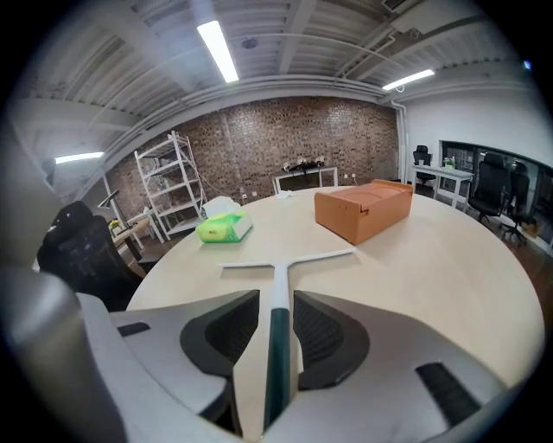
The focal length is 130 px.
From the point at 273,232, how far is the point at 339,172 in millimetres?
3292

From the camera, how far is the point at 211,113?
2.05 meters

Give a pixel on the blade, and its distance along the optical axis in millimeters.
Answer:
[321, 257], 214 millimeters

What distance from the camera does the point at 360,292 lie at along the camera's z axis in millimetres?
145

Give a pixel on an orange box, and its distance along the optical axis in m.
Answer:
(363, 208), 0.194 m

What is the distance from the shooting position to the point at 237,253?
28.7cm

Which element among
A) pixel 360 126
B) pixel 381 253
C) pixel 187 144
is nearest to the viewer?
pixel 381 253

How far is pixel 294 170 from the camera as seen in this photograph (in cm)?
220.4

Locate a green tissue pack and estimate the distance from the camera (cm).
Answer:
(225, 227), 30.8 cm

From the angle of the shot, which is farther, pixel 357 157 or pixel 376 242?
pixel 357 157

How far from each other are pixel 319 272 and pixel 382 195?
0.23 meters

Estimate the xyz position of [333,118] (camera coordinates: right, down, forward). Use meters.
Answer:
(1.272, -2.395, 2.407)

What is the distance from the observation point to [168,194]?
2502 mm

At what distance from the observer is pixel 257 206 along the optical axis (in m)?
0.58

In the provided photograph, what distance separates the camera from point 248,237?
34.3 centimetres

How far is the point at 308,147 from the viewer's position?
2636mm

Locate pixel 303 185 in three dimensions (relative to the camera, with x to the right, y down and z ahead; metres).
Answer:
(0.610, -0.858, 2.991)

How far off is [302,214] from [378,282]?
28.5 cm

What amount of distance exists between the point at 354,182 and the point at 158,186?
15.383 feet

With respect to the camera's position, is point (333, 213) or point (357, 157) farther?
point (357, 157)
